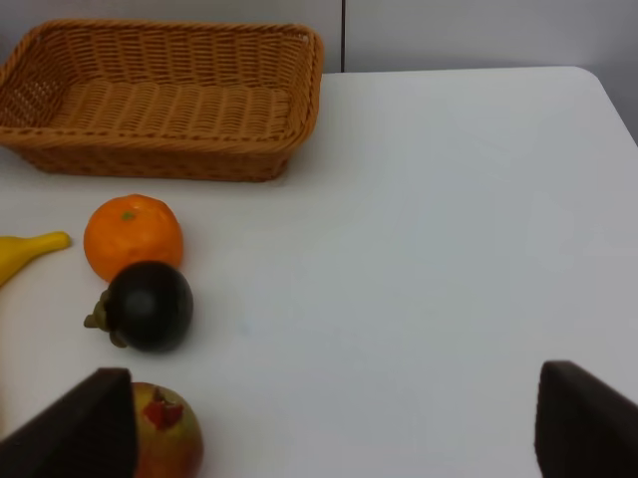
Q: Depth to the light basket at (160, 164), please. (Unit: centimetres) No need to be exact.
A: From the viewpoint of this photo, the light basket at (160, 164) is 53 cm away.
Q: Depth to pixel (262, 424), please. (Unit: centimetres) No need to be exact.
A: From the viewpoint of this photo, pixel (262, 424) is 39 cm away.
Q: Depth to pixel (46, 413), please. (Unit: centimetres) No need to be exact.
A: From the viewpoint of this photo, pixel (46, 413) is 10 cm away.
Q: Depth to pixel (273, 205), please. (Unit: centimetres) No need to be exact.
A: From the viewpoint of this photo, pixel (273, 205) is 53 cm away.
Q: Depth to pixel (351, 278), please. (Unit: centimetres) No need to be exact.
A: From the viewpoint of this photo, pixel (351, 278) is 47 cm away.
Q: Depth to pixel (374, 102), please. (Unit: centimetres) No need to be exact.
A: From the viewpoint of this photo, pixel (374, 102) is 63 cm away.
